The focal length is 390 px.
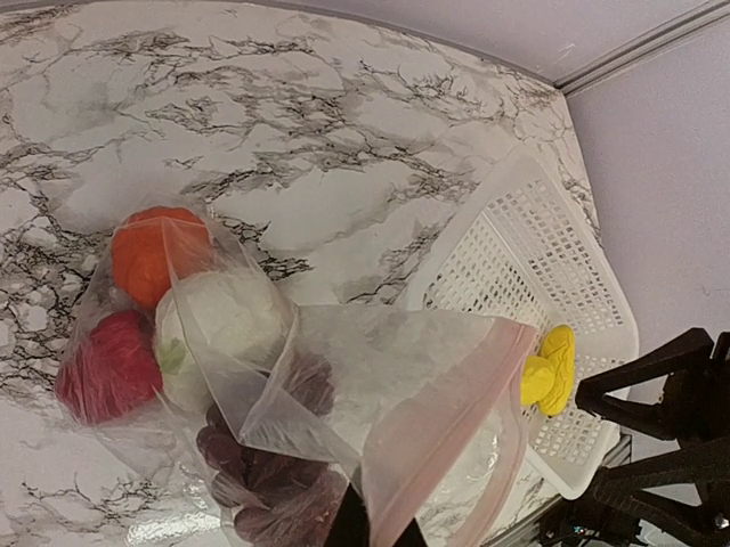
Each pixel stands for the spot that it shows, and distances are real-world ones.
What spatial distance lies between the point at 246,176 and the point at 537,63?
57.6 cm

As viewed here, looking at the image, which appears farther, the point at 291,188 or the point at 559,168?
the point at 559,168

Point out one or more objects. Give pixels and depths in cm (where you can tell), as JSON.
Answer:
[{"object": "orange fruit", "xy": [154, 252], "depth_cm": 23.9}, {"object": "zip-top bag", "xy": [387, 365]}, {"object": "white cauliflower", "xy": [222, 319], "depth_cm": 23.1}, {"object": "zipper", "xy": [462, 416]}]

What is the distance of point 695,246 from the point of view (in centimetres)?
49.3

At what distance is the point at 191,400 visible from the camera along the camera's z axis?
0.774 ft

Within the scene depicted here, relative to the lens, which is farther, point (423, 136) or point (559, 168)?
point (559, 168)

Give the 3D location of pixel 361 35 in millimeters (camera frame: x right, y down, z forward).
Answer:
(-14, -313, 424)

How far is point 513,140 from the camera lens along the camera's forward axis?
20.90 inches

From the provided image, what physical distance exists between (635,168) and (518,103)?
26.0 cm

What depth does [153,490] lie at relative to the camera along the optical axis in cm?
25.8

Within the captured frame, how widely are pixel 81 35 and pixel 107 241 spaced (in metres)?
0.23

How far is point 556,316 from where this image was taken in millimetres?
506

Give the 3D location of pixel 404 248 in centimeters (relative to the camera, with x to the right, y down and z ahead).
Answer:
(3.4, -3.4, 40.8)

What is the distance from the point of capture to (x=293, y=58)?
0.38 m

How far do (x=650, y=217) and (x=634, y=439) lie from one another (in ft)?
1.45

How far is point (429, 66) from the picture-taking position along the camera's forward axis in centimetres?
47.1

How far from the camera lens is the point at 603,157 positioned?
629 mm

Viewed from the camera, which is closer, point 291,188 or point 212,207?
point 212,207
